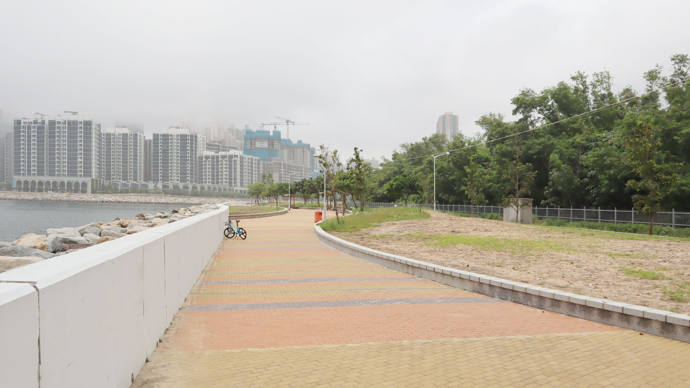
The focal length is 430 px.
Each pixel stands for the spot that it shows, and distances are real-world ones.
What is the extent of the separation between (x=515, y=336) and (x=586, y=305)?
1.59 metres

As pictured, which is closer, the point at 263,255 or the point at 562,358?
the point at 562,358

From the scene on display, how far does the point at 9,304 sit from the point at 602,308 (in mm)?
6838

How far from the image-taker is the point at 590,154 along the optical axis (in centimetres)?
3353

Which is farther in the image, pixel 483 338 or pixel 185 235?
pixel 185 235

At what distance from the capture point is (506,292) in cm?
768

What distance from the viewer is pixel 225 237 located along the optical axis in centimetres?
1956

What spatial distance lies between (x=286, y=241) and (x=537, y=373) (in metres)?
14.2

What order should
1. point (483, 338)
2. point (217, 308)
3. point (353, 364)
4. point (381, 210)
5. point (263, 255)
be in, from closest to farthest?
1. point (353, 364)
2. point (483, 338)
3. point (217, 308)
4. point (263, 255)
5. point (381, 210)

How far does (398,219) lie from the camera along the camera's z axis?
83.0ft

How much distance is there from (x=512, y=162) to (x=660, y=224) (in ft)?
46.3

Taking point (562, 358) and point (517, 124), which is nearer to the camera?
point (562, 358)

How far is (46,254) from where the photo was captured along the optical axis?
9398mm

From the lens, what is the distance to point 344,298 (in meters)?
7.66

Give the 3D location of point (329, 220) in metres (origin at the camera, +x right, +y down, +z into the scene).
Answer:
(-0.91, 1.51, 25.17)

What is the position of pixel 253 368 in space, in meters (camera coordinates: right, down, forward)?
(-0.93, 1.78, 4.41)

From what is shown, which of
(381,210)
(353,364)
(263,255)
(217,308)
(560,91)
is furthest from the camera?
(560,91)

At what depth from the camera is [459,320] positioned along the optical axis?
6340mm

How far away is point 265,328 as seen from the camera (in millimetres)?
5852

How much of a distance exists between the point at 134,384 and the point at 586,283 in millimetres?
7528

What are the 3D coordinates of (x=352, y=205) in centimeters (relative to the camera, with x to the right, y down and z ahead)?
(128, 194, 7350)

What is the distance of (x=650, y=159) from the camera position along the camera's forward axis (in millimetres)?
25172

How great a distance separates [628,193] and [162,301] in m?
34.5
